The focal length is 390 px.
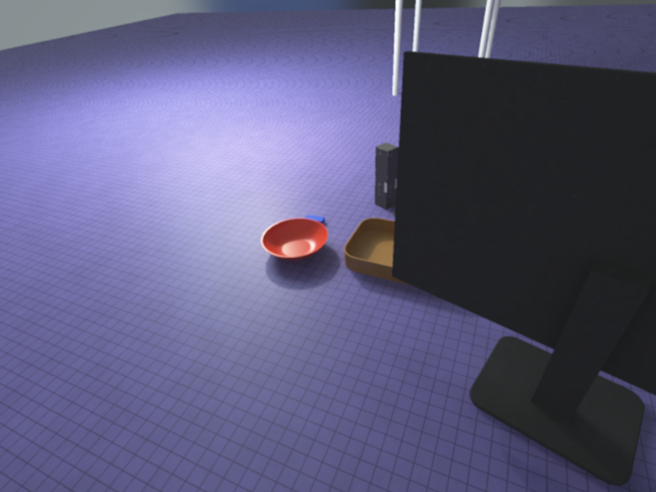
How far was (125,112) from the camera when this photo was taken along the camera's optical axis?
1984 millimetres

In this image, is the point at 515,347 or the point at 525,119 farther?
the point at 515,347

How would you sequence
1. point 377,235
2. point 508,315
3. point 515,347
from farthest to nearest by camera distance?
point 377,235, point 515,347, point 508,315

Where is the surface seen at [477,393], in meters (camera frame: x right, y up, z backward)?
(0.240, -0.236, -0.620)

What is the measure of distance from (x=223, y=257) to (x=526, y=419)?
2.345 feet

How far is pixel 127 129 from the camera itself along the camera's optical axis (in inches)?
69.90

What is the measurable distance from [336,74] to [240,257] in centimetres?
176.3

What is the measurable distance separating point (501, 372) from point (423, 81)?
1.575 feet

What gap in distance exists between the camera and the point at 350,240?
0.93 m

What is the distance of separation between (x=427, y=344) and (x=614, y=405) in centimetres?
28.9

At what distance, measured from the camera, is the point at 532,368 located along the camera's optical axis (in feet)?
2.13

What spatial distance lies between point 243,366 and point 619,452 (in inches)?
23.07

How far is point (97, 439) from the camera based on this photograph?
1.992 feet

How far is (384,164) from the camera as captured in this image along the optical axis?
1.01 metres

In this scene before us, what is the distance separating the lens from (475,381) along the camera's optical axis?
0.64m

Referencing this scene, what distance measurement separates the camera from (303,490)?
1.741 feet

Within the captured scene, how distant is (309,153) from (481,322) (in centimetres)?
91.8

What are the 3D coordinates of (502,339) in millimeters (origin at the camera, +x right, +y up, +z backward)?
(317, -169, -701)

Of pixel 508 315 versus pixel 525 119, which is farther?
pixel 508 315

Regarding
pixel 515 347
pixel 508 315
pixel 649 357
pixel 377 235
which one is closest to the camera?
pixel 649 357

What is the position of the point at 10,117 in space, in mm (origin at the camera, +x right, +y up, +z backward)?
(-1668, 676, -2037)

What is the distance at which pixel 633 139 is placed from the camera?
0.38m
